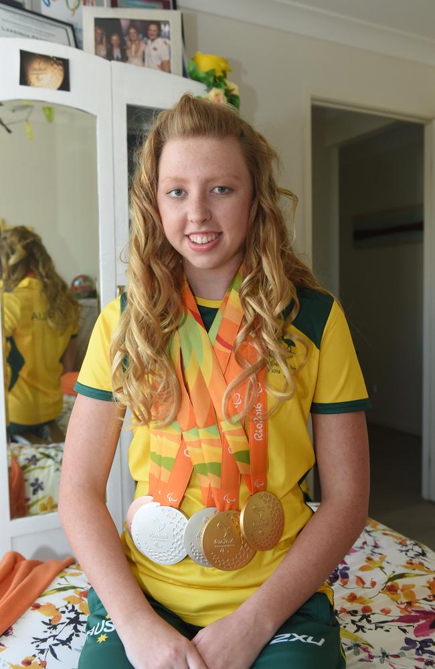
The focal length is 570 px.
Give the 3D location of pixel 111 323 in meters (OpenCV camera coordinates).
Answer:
(-0.22, -0.02, 1.19)

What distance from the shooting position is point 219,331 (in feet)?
3.79

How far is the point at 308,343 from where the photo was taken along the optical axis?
113 cm

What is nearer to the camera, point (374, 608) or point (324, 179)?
point (374, 608)

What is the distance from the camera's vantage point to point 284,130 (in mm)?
2930

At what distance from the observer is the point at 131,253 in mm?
1229

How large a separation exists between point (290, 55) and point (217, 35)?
1.39ft

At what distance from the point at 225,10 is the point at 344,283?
363 cm

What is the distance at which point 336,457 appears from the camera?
113 centimetres

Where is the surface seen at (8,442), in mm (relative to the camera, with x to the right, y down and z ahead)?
(-758, 392, 2074)

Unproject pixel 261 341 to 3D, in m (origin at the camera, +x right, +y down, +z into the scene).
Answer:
(0.09, 0.01, 1.14)

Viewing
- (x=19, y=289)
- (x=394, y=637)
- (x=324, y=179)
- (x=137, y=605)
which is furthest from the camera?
(x=324, y=179)

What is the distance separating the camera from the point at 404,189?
5.22 metres

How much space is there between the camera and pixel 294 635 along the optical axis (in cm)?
102

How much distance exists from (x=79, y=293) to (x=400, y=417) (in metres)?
3.93

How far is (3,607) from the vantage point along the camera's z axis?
1482 millimetres

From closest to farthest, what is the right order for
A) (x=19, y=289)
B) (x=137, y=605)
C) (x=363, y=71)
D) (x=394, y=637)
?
(x=137, y=605)
(x=394, y=637)
(x=19, y=289)
(x=363, y=71)

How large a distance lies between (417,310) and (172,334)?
172 inches

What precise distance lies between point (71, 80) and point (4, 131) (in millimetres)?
298

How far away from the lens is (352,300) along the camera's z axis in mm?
5859

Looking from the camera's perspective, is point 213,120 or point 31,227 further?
point 31,227

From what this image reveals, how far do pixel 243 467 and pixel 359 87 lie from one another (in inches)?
106

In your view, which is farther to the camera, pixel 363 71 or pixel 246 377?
pixel 363 71
